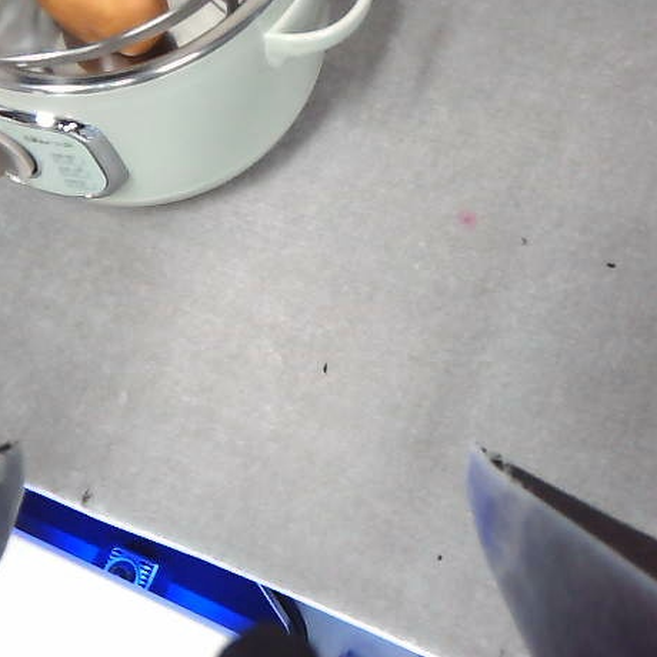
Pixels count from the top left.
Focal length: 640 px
left or right of the jaws: the pot at x=177, y=116
=> left
left or right of the jaws: the orange-brown potato at x=102, y=17
=> left
Would the orange-brown potato at x=102, y=17 remain out ahead of the end effector after it moves 20 inches forward? True or false?
=> False
